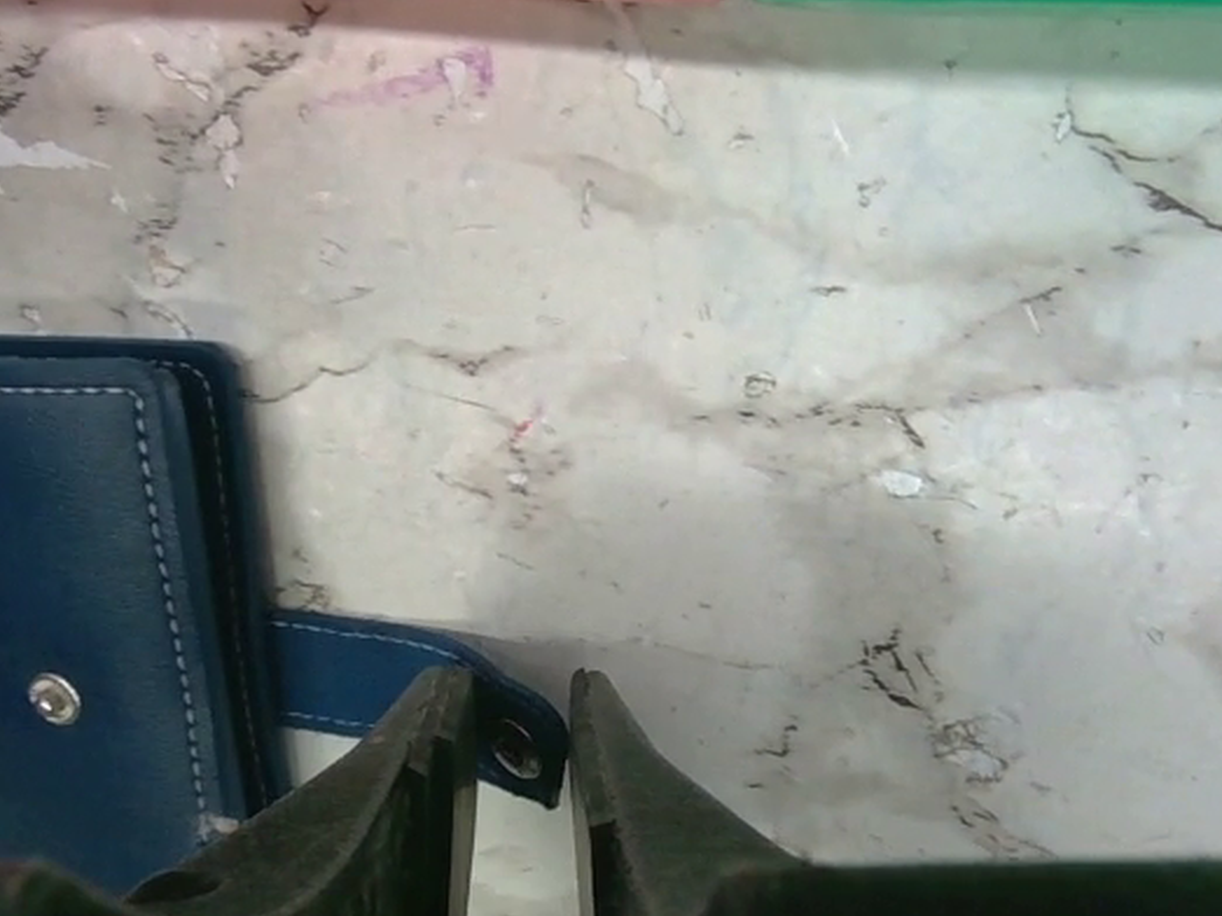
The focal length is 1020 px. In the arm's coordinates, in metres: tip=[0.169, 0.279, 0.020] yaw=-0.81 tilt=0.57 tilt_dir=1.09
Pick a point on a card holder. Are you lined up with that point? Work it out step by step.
Card holder: at (10, 475)
Spot straight below the gripper: (534, 669)
Offset right in the image: about -0.069 m
Offset up in the image: about 0.033 m
Image right, in the arm's axes = (cos(yaw), sin(yaw)) = (cos(-0.81), sin(-0.81)) = (0.689, -0.724)
Image up, in the arm's axes = (-sin(yaw), cos(yaw)) = (0.724, 0.689)
Move = offset right * image right + offset up * image up = -0.069 * (0.689, -0.724) + 0.033 * (0.724, 0.689) = (-0.024, 0.073) m
New position = tip + move = (0.169, 0.279) + (-0.024, 0.073) = (0.145, 0.352) m
Distance to move = sqrt((-0.024)^2 + 0.073^2) = 0.077 m
Lined up (within 0.02 m)? 0.077 >= 0.02, so no
